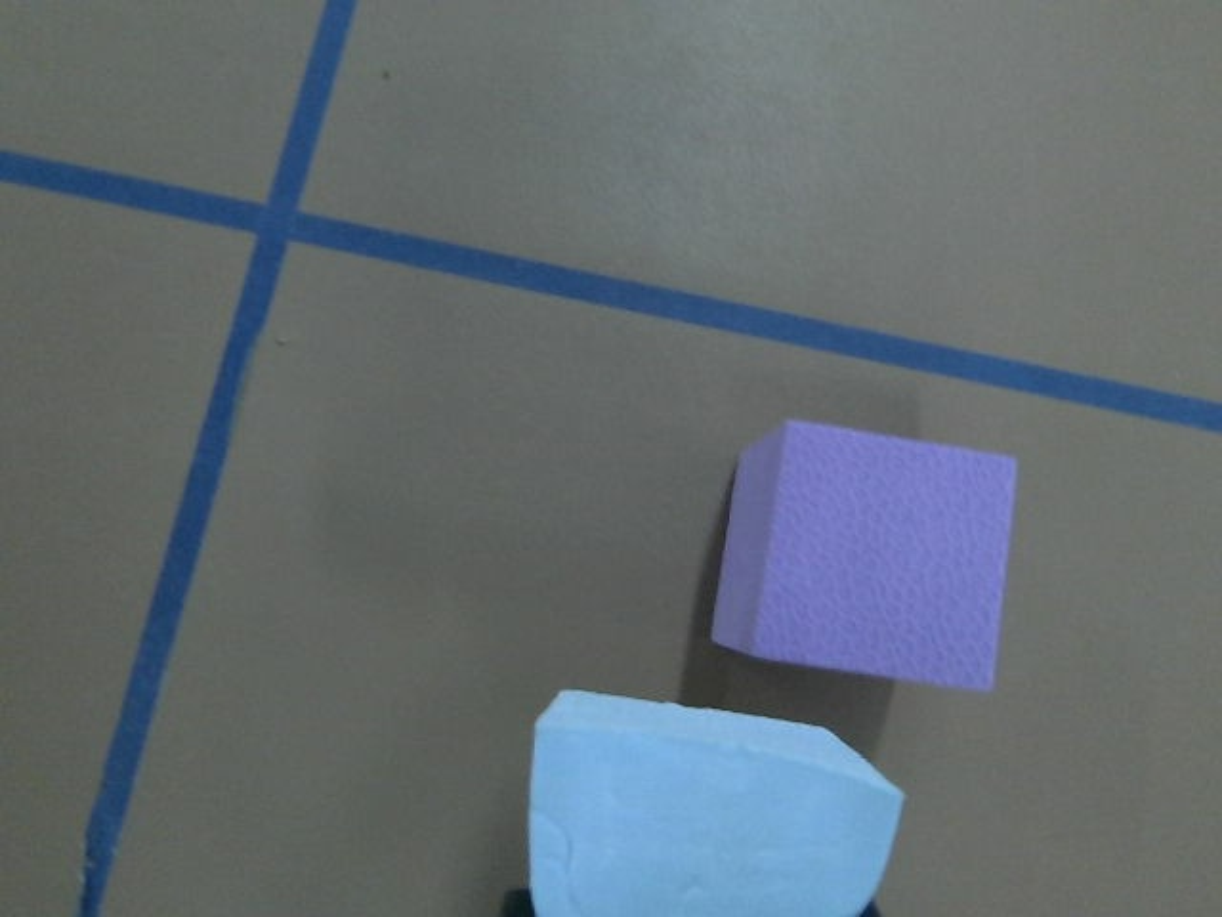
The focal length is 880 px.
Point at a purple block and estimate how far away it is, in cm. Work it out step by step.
Position in the image: (867, 539)
Edge pixels: (850, 669), (884, 437)
Apparent size = √((884 - 850)² + (669 - 437)²) = 234 px
Actual size ≈ 5.9 cm
Distance from the camera = focal length × actual size / apparent size = 880 × 5.9 / 234 = 22.2 cm
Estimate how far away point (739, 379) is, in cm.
28.7
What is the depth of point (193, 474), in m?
0.27
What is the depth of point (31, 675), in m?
0.26
